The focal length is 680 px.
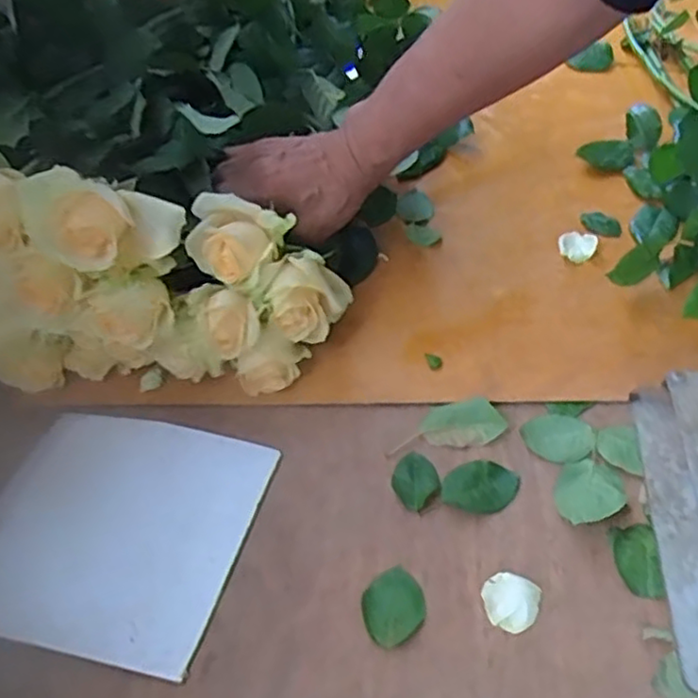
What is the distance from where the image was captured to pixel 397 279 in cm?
57.1

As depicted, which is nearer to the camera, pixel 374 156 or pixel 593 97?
pixel 374 156

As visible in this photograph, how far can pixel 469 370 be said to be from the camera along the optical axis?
48.5 centimetres

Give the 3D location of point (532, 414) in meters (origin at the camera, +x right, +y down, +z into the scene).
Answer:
(0.128, 0.046, 0.453)

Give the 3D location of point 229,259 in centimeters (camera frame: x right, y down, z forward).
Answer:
(-7.7, -5.8, 46.7)

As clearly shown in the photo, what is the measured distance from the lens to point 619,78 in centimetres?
73.6

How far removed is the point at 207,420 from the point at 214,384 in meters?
0.027

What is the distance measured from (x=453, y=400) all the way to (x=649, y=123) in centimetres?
36.6

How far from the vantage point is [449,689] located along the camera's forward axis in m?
0.345

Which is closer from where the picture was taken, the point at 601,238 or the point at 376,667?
the point at 376,667

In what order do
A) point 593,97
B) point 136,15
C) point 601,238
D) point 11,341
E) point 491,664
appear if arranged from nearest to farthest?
point 491,664
point 11,341
point 601,238
point 136,15
point 593,97

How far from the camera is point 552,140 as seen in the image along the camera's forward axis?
2.251ft

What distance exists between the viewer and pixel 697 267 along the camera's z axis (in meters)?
0.509

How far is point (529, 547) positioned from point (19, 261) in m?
0.357

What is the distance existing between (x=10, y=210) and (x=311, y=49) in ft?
1.230

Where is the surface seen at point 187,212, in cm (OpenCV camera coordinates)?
(-10.1, -8.6, 45.9)

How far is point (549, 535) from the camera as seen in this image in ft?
1.290

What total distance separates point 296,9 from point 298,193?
356mm

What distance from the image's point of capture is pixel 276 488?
44.5 centimetres

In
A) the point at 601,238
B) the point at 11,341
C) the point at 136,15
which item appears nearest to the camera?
the point at 11,341

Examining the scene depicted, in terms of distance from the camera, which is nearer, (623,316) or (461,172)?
(623,316)

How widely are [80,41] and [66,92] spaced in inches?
3.20

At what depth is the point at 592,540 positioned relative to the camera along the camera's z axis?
385 mm
